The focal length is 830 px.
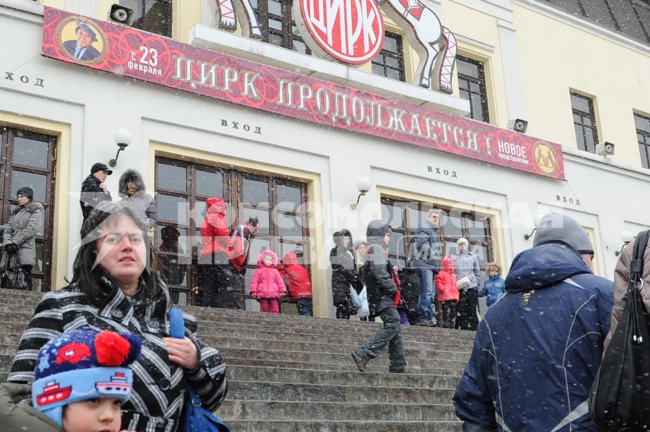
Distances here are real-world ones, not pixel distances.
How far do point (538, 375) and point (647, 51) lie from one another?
22612 mm

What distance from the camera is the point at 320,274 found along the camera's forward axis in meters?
15.4

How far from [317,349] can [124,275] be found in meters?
7.20

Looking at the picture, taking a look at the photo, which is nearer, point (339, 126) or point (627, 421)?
point (627, 421)

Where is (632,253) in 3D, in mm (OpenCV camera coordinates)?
(1002, 124, 2730)

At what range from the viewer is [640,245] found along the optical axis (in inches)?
108

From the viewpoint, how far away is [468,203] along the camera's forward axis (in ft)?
59.3

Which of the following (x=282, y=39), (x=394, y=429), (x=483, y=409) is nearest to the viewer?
(x=483, y=409)

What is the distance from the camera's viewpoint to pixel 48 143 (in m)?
13.3

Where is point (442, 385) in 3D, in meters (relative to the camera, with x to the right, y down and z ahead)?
(1.19, 1.71, 8.40)

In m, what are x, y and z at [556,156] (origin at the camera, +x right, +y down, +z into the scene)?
(5.42, -1.38, 19.65)

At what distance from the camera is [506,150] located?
1881 centimetres

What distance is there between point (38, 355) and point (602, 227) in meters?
19.7

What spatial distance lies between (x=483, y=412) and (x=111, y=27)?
12.2 meters

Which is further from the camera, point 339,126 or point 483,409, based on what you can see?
point 339,126

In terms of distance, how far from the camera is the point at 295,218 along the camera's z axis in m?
15.6

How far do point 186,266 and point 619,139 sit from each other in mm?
12906

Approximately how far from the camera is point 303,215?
15750mm

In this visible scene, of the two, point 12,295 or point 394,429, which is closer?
point 394,429

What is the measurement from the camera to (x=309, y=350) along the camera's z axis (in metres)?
9.26

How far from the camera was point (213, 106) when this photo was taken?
48.6 feet

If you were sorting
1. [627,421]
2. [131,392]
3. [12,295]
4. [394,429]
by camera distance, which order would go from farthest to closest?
[12,295], [394,429], [627,421], [131,392]

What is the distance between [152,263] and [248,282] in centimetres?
1175
